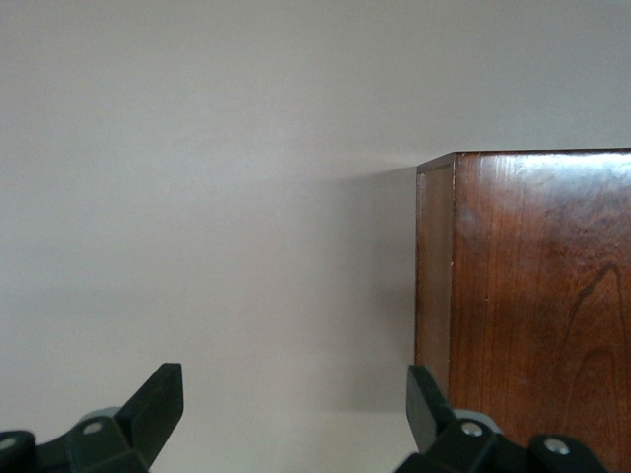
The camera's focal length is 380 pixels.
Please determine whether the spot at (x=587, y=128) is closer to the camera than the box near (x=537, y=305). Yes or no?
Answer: no
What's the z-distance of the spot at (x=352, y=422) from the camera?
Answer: 65.1 cm
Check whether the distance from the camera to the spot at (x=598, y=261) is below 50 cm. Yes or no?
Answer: yes
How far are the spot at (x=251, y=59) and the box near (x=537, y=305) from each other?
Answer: 52.0 cm
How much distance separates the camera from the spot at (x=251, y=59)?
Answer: 59.1 cm
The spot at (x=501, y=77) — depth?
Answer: 56.5 cm
